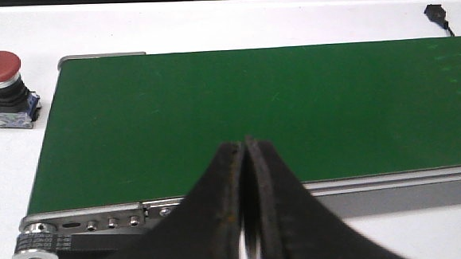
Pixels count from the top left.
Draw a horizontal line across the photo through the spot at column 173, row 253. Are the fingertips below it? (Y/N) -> N.
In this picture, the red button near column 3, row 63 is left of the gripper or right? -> For the red button near column 3, row 63, it's left.
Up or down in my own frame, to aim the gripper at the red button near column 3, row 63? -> It's down in the gripper's frame.
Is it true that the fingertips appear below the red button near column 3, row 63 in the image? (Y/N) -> Y.
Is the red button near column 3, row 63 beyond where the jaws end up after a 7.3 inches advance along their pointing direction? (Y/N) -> Y
